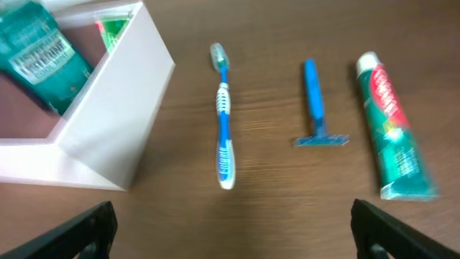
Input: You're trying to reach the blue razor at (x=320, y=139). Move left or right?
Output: Right
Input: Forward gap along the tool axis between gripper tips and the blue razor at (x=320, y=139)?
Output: ~11.6 cm
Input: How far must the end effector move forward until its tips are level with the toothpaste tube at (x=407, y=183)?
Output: ~7.0 cm
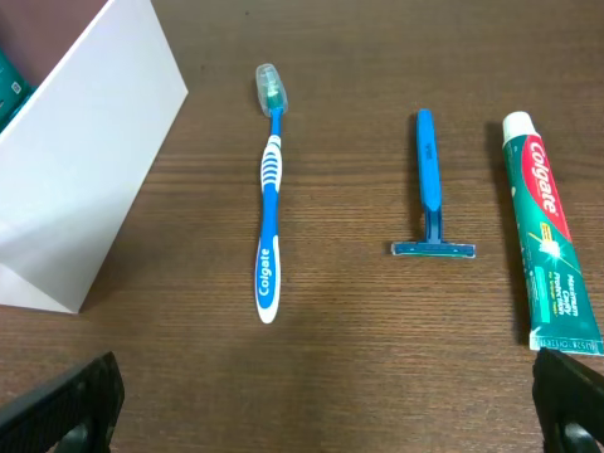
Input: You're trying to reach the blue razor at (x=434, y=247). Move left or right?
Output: Right
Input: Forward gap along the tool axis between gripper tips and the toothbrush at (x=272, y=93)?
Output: ~22.7 cm
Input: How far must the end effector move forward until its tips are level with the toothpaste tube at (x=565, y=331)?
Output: ~7.8 cm
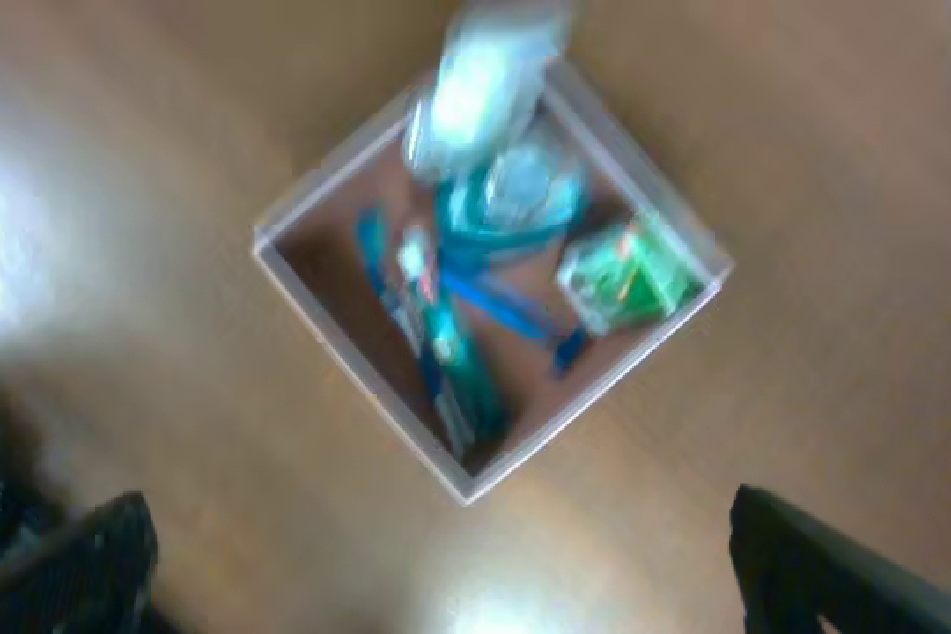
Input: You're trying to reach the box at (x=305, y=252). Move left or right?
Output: Left
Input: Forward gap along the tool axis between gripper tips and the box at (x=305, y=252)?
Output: ~32.4 cm
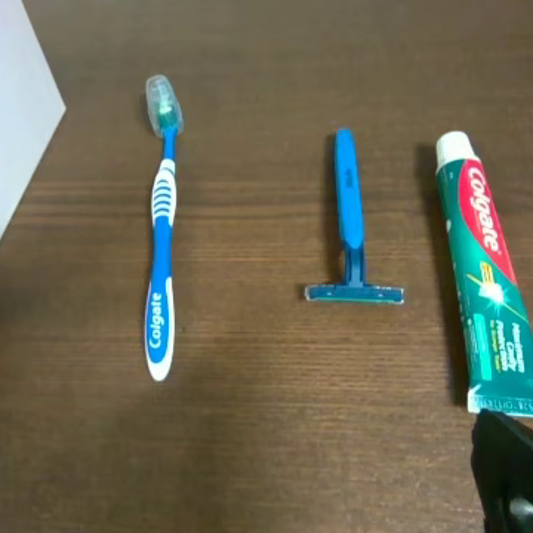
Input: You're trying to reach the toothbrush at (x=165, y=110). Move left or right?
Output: Left
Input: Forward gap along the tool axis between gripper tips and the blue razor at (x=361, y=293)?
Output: ~11.9 cm
